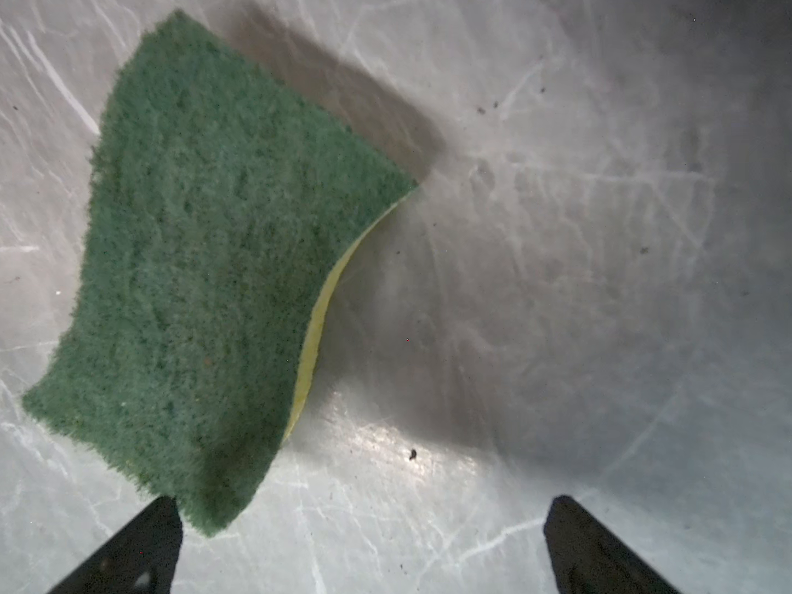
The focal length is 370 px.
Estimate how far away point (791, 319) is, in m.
0.098
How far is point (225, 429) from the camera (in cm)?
9.9
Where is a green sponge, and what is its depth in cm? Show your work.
Pixel: (218, 271)
Edge pixels: (102, 457), (288, 86)
Apparent span = sqrt((288 - 102)**2 + (457 - 86)**2) = 415 px
Actual span ~ 10.9 cm
Depth = focal length * actual span / apparent span = 370 * 10.9 / 415 = 9.7 cm
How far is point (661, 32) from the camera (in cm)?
9.1
